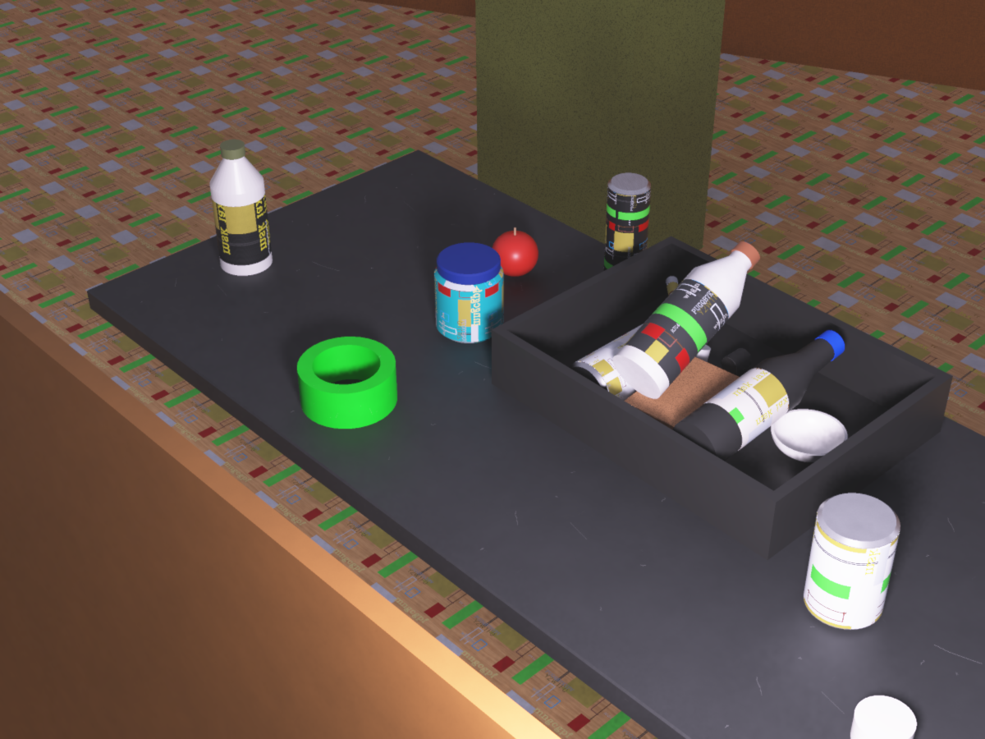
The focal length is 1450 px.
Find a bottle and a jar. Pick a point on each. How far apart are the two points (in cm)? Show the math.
Bottle: at (758, 398), depth ≈ 150.0 cm
Jar: at (469, 292), depth ≈ 168.4 cm
Offset across the image ≈ 32.4 cm
Depth offset = 168.4 - 150.0 = 18.4 cm
Distance = sqrt(offset across the image^2 + depth offset^2) = sqrt(32.4^2 + 18.4^2) = 37.3 cm
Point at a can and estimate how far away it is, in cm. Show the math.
Location: (850, 561)
Opposite edges: (840, 628), (862, 495)
Apparent span = sqrt((862 - 840)^2 + (628 - 495)^2) = 135 px
Physical span ≈ 12.6 cm
Distance = focal length * physical span / apparent span = 1450 * 12.6 / 135 = 135.3 cm
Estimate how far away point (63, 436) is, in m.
1.293
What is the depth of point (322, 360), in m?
1.643
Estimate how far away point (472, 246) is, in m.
1.726
